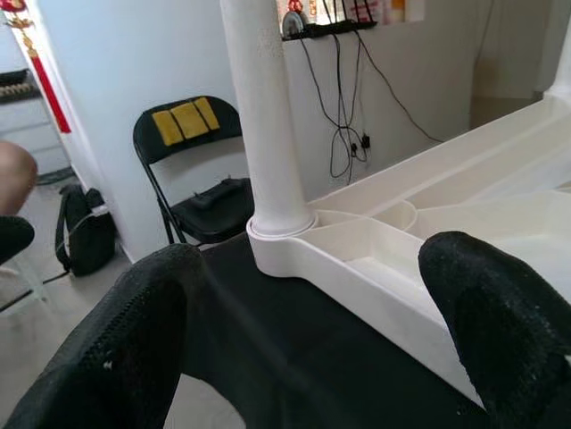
the spot at pixel x=492, y=265 camera range: 0.075 m.
nearer item, the spot at pixel x=124, y=307 vs the spot at pixel x=411, y=200: The spot at pixel x=124, y=307.
the spot at pixel x=566, y=189 camera depth: 0.303 m.
the spot at pixel x=379, y=176 or the spot at pixel x=481, y=249 in front: The spot at pixel x=481, y=249.
the spot at pixel x=493, y=340 distance from lens: 0.071 m.
the spot at pixel x=379, y=176 distance from the spot at pixel x=566, y=189: 0.157 m.
3D distance between the spot at pixel x=493, y=340 and the spot at pixel x=481, y=249: 0.020 m.
